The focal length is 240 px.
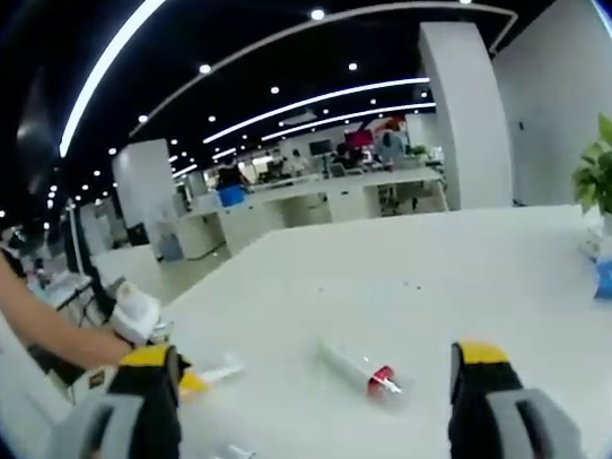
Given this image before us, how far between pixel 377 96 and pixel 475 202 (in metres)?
4.331

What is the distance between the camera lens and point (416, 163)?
3.123 metres

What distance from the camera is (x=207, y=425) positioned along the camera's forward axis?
22.6 cm

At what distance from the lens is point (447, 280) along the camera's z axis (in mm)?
438

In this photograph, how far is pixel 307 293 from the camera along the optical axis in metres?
0.544

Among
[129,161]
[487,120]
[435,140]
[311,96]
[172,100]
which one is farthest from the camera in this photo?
[435,140]

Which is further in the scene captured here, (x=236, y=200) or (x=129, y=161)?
(x=129, y=161)

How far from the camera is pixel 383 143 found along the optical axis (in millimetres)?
3978

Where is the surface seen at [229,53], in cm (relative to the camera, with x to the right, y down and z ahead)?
(-96.9, -221.6, 225.1)

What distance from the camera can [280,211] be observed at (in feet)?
10.016

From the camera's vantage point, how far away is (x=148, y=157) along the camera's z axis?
3.833m

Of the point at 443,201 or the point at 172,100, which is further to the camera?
the point at 172,100

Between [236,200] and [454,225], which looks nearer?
[454,225]

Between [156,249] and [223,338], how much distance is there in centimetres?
439.2

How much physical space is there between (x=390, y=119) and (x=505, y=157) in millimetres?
4164

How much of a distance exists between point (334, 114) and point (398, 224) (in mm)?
5560

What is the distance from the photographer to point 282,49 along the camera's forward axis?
2.675 metres

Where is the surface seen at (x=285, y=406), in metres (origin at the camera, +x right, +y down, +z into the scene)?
(-0.031, 0.239, 0.255)

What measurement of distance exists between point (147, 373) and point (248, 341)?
38.0 centimetres

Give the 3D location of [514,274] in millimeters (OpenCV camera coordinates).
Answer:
(464, 92, 368)

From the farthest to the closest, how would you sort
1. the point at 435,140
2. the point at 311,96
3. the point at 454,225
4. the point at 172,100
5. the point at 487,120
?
the point at 435,140 > the point at 311,96 > the point at 172,100 > the point at 487,120 > the point at 454,225

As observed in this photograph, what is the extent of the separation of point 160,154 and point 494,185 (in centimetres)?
558.4

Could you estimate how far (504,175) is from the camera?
1.806 m
